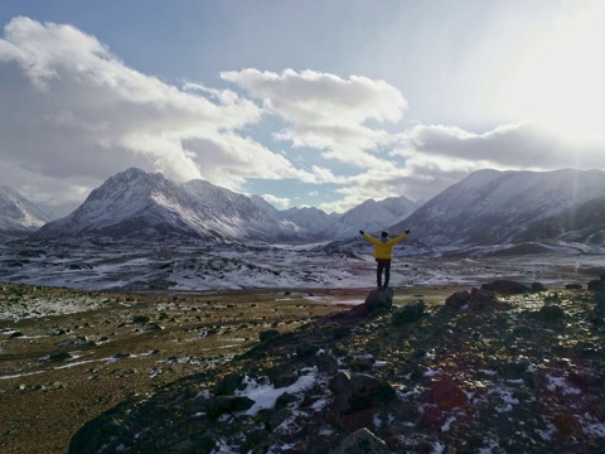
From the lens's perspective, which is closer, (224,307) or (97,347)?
(97,347)

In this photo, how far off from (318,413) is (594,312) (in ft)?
40.9

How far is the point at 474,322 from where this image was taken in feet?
62.9

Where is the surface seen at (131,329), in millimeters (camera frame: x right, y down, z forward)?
(-14967, 9014, 38550)

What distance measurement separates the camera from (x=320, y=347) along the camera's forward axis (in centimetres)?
1844

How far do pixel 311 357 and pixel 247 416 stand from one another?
4263mm

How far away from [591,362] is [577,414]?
2.93 m

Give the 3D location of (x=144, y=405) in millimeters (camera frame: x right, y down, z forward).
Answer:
(-5704, 6428, 15889)

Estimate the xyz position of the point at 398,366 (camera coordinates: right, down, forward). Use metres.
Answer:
(3.22, 4.72, 15.62)

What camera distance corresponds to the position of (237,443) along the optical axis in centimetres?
1260

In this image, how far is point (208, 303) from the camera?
2384 inches

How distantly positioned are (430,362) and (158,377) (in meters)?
13.5

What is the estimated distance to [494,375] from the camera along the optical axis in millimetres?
14325

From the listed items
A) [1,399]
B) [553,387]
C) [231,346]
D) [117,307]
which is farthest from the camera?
[117,307]

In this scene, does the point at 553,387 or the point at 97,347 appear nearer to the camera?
the point at 553,387

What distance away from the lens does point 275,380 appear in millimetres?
15859

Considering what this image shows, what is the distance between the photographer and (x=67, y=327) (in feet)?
126

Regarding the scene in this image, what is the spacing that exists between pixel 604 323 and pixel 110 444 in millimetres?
17687

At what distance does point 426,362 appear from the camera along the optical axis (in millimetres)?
15625

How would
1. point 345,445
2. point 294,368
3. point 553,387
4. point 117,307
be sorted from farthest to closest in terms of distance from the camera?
point 117,307
point 294,368
point 553,387
point 345,445

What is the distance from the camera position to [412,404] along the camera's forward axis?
1303 cm

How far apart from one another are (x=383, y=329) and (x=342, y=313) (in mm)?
5734

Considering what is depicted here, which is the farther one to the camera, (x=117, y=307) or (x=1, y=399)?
(x=117, y=307)
